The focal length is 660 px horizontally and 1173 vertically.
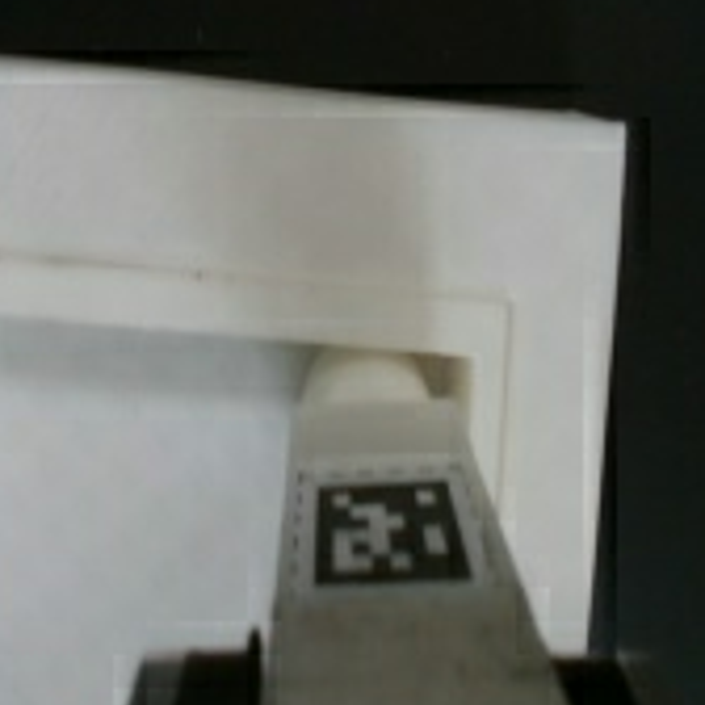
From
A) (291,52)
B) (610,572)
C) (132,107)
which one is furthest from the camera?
(610,572)

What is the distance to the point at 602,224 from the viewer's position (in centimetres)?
12.9

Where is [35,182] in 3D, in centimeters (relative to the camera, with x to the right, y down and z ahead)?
(-5.9, -1.8, 12.4)

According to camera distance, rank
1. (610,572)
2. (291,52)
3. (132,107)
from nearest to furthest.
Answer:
(132,107) → (291,52) → (610,572)

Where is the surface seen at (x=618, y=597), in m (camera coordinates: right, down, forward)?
(0.069, 0.036, 0.171)

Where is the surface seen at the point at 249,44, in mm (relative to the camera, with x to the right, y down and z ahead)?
(-23, -39, 149)

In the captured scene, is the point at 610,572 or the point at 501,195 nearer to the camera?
the point at 501,195

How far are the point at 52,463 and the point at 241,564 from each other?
47 millimetres

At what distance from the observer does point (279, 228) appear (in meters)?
0.127

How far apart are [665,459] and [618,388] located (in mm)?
16

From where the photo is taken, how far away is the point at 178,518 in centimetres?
16.2

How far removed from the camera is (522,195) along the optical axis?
127 mm

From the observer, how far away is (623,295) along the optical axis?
0.525 feet

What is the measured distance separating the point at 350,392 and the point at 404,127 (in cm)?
3.2

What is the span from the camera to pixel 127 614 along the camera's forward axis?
16.5cm

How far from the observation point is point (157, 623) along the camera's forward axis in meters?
0.165

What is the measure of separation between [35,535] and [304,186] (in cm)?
8.7

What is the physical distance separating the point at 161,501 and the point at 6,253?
5.0 cm

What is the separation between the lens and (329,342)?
130 mm

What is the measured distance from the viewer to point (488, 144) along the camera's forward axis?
12.6cm

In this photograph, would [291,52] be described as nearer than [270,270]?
No

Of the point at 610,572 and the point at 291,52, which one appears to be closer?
the point at 291,52

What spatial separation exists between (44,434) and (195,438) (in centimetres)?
3.5
